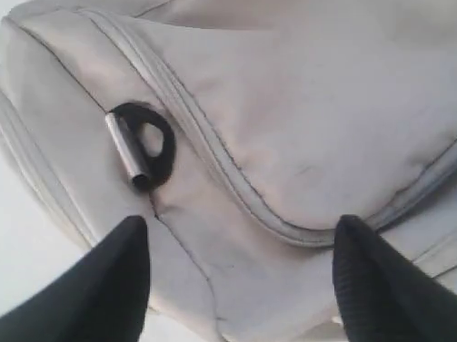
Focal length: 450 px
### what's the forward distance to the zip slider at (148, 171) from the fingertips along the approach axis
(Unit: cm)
5.8 cm.

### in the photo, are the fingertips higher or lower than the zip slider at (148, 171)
Lower.

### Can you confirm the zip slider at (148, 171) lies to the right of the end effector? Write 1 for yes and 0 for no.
0

